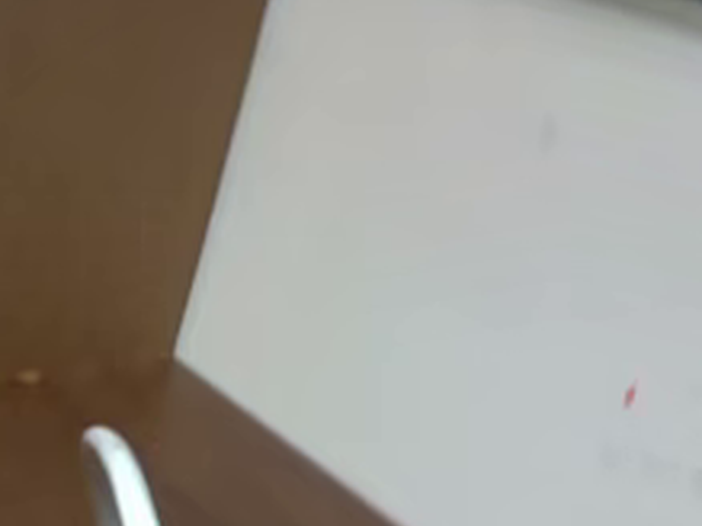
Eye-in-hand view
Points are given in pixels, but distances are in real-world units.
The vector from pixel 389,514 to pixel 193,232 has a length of 0.259 m.
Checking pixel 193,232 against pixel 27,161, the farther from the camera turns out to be pixel 193,232.
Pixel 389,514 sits 0.730 m from the camera.
